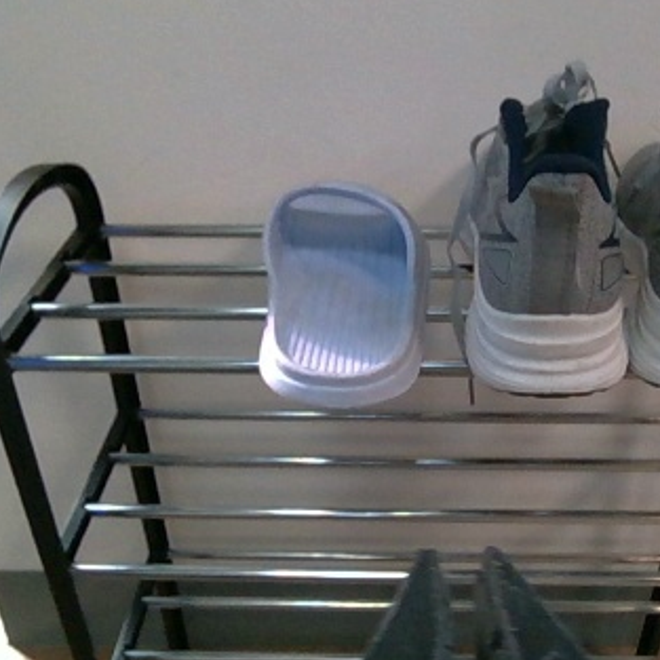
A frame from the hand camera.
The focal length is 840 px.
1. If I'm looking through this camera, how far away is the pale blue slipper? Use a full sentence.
The estimated depth of the pale blue slipper from the camera is 47.9 cm.
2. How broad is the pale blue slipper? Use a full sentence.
Edge to edge, the pale blue slipper spans 8.8 cm.
